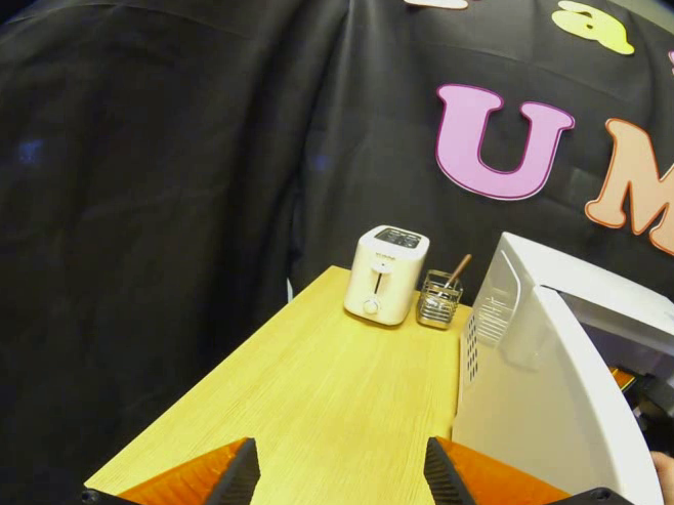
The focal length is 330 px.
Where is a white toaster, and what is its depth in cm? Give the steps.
Position in the image: (387, 257)
Endpoints: (352, 265), (417, 283)
Apparent span = √((417 - 352)² + (283 - 265)²) = 67 px
Actual span ≈ 12.5 cm
Distance from the camera = focal length · actual span / apparent span = 330 · 12.5 / 67 = 61.6 cm
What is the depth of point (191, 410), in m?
0.348
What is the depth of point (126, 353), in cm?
49.2
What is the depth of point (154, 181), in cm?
44.0
